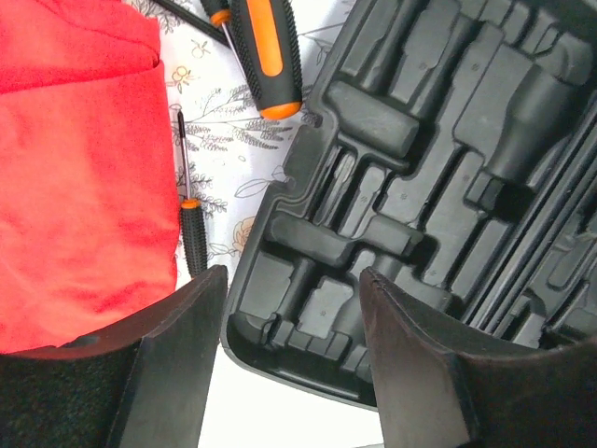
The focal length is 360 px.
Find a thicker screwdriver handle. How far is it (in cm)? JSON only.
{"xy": [264, 30], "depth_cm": 16.4}
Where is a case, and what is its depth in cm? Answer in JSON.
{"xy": [442, 173], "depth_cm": 19.5}
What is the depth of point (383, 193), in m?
0.20
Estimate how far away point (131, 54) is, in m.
0.16
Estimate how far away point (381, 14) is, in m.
0.17
